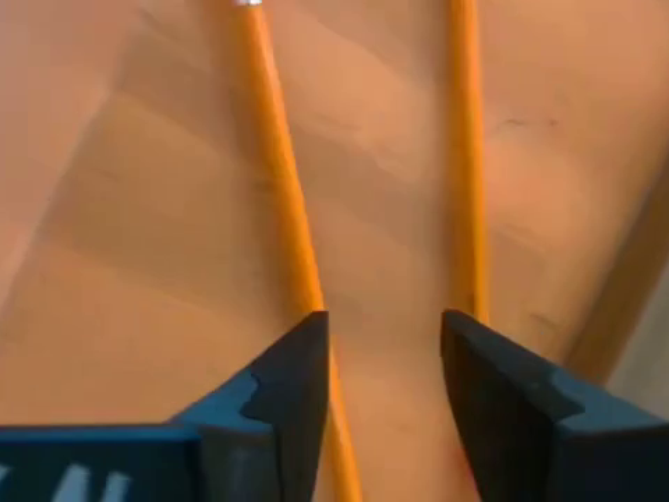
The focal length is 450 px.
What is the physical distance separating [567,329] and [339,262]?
0.091m

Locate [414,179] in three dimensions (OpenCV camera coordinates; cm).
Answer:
(2.6, -2.3, 14.3)

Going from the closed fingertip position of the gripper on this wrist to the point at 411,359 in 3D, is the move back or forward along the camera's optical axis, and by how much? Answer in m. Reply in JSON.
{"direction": "forward", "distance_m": 0.043}

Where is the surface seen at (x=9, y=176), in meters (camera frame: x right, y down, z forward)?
(-0.084, -0.019, 0.119)

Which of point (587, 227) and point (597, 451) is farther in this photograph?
point (587, 227)

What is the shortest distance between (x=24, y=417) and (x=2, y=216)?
0.183 feet

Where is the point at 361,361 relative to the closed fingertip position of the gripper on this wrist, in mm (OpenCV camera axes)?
(-5, 17, 39)

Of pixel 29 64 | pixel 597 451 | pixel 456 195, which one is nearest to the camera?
pixel 597 451

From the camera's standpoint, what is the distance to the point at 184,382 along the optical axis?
0.445 ft

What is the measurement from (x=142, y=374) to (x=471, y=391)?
9.5 cm

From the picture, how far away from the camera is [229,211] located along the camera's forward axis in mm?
132

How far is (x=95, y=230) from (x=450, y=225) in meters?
0.106

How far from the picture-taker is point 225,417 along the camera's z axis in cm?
5.9

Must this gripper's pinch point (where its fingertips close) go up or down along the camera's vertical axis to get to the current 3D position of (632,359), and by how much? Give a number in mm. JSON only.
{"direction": "down", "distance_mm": 20}

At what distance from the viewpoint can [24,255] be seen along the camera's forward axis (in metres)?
0.122

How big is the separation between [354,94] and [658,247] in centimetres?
12.6

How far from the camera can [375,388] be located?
0.150 metres

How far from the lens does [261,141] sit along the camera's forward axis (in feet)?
0.432

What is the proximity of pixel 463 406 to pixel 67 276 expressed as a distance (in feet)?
0.354

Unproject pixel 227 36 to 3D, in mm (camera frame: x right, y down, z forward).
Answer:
(-29, -59, 126)

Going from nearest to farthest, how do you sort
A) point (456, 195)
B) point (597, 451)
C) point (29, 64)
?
point (597, 451) → point (29, 64) → point (456, 195)

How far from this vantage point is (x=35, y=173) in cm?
12.1

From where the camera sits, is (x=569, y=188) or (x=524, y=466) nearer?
(x=524, y=466)

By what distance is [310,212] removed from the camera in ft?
0.450

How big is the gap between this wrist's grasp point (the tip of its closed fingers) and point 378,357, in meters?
0.044

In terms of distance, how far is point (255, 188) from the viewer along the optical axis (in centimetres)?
13.3
